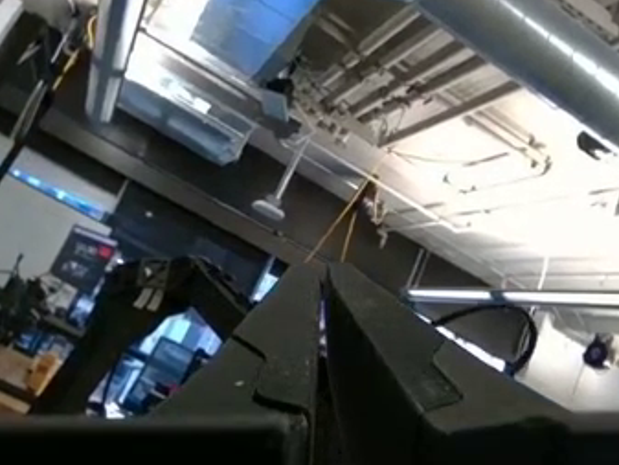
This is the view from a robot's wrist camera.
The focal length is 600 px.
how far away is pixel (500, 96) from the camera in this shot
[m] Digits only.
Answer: 2.81
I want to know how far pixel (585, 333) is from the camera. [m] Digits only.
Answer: 4.30
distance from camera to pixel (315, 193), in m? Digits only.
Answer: 4.57
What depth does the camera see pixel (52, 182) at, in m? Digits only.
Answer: 3.84
